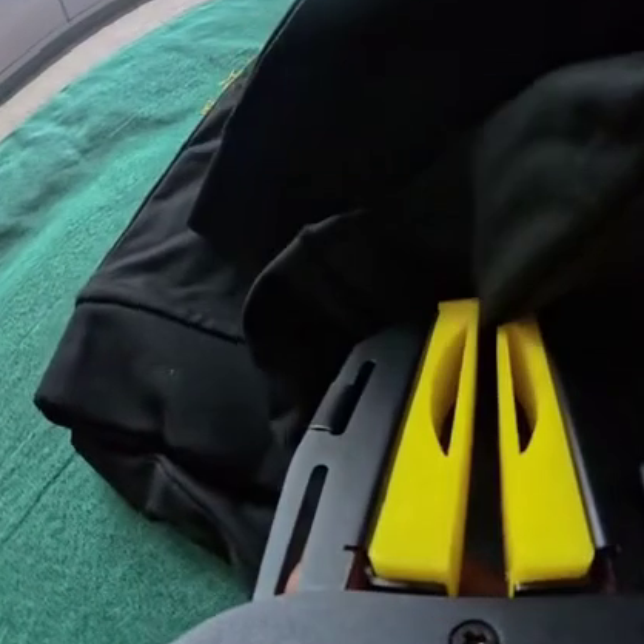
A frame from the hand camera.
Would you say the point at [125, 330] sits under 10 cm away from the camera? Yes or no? no
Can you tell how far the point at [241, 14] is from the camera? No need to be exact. 51 cm
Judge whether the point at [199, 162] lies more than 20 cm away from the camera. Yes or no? yes
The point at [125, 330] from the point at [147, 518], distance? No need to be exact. 12 cm
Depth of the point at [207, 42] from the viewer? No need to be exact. 50 cm
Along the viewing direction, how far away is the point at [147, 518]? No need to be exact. 24 cm
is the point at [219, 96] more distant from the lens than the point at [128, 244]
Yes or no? yes
